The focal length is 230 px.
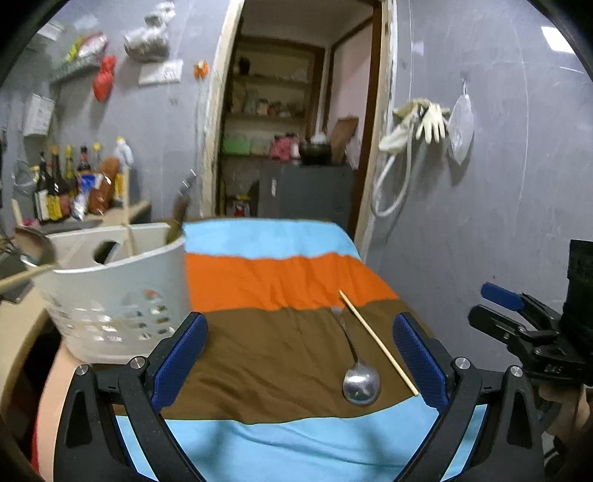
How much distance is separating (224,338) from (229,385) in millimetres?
64

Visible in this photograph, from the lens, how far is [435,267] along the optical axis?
0.78m

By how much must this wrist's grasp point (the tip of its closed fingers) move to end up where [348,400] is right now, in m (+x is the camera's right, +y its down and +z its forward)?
(0.047, 0.102, 0.041)

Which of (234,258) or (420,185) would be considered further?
(420,185)

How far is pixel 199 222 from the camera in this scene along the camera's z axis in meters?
0.50

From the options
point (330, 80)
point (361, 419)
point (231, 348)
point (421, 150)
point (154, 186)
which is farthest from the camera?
point (330, 80)

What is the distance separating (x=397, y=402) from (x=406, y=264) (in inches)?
34.32

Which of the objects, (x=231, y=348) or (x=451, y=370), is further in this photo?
(x=231, y=348)

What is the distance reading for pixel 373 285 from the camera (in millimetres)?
382

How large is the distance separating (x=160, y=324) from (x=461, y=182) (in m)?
0.90

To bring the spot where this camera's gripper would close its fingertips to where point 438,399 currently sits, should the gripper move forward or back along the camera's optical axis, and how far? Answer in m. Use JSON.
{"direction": "back", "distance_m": 0.074}

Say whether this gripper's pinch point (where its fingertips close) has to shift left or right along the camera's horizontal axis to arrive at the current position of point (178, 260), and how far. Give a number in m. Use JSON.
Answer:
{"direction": "left", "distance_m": 0.095}

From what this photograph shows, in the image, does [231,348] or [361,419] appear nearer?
[361,419]

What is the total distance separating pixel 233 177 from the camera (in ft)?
6.41

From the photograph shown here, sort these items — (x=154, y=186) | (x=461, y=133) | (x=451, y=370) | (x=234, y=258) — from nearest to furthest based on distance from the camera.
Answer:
(x=451, y=370), (x=234, y=258), (x=461, y=133), (x=154, y=186)

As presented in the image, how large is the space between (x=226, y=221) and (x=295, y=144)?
1.21m

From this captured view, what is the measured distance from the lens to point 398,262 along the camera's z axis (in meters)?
1.00

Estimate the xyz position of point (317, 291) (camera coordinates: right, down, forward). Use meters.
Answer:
(0.030, 0.063, 0.342)

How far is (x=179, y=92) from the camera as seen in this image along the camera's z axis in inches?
23.31

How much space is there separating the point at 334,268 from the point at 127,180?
2.309ft

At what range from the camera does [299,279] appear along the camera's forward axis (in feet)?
1.21

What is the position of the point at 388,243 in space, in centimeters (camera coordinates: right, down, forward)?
(44.9, -3.3, 106.4)

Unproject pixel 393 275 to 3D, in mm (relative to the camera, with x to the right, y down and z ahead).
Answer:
(462, 122, 1031)

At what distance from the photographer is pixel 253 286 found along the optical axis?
0.34m

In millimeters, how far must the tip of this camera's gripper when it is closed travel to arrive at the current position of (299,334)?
135

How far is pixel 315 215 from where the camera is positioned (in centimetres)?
135.1

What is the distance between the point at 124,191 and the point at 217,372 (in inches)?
28.01
